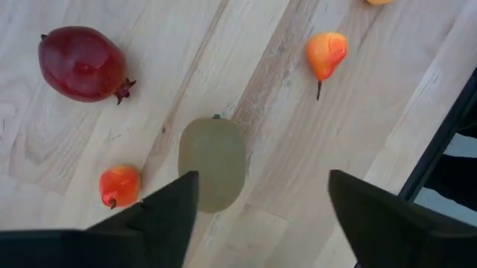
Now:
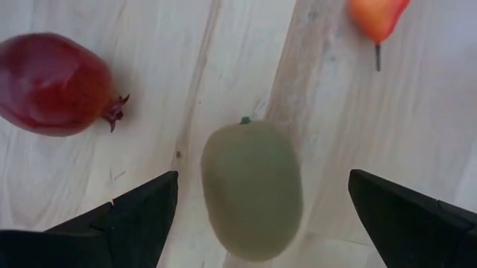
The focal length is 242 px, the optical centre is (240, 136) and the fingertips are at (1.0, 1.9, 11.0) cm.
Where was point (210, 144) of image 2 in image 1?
[188, 129]
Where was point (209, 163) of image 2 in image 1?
[186, 141]
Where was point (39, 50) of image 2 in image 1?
[84, 41]
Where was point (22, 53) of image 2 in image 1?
[71, 42]
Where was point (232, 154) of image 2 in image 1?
[202, 138]
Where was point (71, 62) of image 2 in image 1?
[104, 54]
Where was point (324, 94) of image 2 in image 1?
[278, 108]
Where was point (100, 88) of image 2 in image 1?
[119, 75]
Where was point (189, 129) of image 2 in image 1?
[175, 113]
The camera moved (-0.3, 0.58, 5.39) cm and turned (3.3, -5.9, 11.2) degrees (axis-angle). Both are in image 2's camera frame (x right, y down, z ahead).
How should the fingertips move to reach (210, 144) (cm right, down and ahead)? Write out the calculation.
In image 1: (188, 129)
Lens distortion: small
Corrected for the turn = (188, 129) rotated by (-3.3, 5.9, -11.2) degrees = (214, 151)
Parallax in y = 151 − 144 = 7 px, too small to triangulate
Estimated depth ≈ 13.2 cm
Right of the camera = (x − centre x) × depth ÷ focal length = (210 − 240) × 13.2 ÷ 242 = -1.6 cm
Down from the camera = (y − centre y) × depth ÷ focal length = (144 − 136) × 13.2 ÷ 242 = 0.4 cm
Offset = (right, down, depth) − fingertips = (-1.6, 0.4, 13.2) − (1.0, 1.9, 11.0) = (-2.6, -1.5, 2.2) cm
If I closed now, would that point be between the fingertips? no
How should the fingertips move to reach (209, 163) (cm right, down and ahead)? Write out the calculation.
In image 1: (186, 141)
Lens distortion: small
Corrected for the turn = (186, 141) rotated by (-3.3, 5.9, -11.2) degrees = (215, 163)
Parallax in x = 215 − 209 = 6 px, too small to triangulate
Estimated depth ≈ 11.2 cm
Right of the camera = (x − centre x) × depth ÷ focal length = (209 − 240) × 11.2 ÷ 242 = -1.4 cm
Down from the camera = (y − centre y) × depth ÷ focal length = (163 − 136) × 11.2 ÷ 242 = 1.2 cm
Offset = (right, down, depth) − fingertips = (-1.4, 1.2, 11.2) − (1.0, 1.9, 11.0) = (-2.4, -0.7, 0.2) cm
If I closed now, would that point be between the fingertips? maybe
